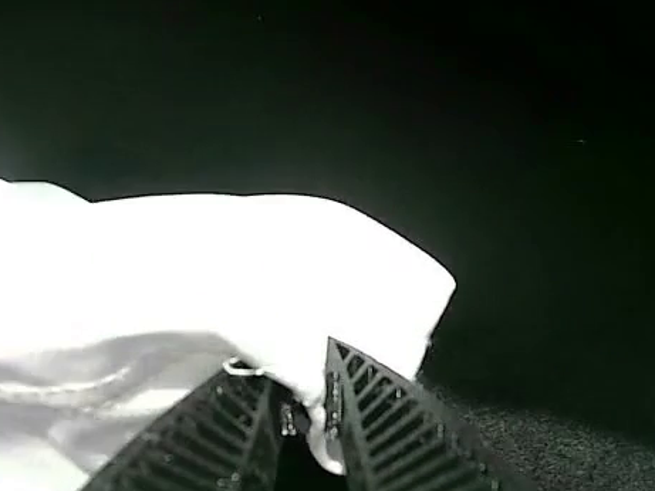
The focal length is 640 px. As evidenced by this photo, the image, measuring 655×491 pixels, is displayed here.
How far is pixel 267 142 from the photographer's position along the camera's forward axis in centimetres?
24.2

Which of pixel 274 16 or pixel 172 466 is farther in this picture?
pixel 274 16

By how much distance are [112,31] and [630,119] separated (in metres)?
0.20

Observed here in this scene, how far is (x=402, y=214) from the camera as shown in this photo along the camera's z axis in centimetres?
23.3

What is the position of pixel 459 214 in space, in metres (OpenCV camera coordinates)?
(0.048, -0.011, 0.232)

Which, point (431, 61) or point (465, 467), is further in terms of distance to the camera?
point (431, 61)

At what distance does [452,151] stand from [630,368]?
0.10 metres

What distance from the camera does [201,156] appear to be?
0.795 ft

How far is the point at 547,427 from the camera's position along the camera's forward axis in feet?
0.70

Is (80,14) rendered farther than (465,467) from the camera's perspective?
Yes

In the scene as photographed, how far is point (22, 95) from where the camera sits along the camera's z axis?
25.1cm

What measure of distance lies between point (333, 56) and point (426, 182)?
62 mm

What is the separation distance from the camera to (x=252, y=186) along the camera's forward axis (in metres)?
0.24

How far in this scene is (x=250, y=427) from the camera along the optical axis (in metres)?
0.10

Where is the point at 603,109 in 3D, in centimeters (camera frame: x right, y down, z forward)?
(10.2, -5.0, 23.4)

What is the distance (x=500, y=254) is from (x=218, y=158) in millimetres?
110

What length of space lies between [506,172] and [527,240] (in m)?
0.03

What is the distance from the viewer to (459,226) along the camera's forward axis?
23.1cm

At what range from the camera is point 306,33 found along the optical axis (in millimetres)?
251

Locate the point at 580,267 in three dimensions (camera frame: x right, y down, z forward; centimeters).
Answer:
(9.0, 0.8, 22.5)

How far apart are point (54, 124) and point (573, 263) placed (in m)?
0.20
